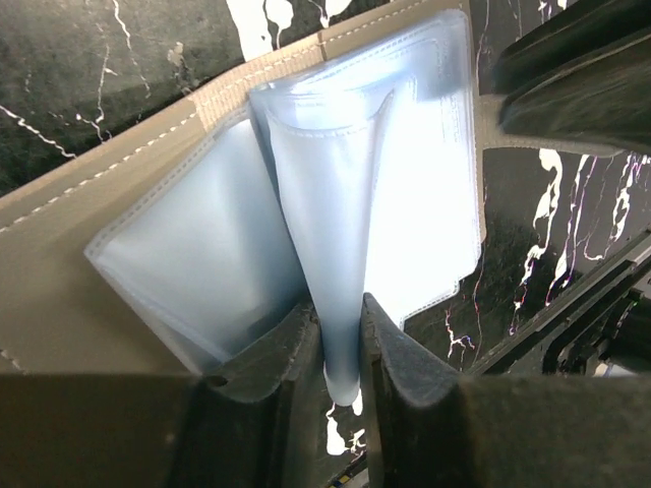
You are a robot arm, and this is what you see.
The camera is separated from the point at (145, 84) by 9.9 centimetres.
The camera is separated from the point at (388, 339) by 9.8 centimetres.
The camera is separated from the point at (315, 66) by 11.9 centimetres.
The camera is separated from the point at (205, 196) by 10.8 centimetres.
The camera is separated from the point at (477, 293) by 21.7 centimetres.
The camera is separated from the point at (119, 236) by 10.1 centimetres.
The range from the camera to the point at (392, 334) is 10.1 centimetres.
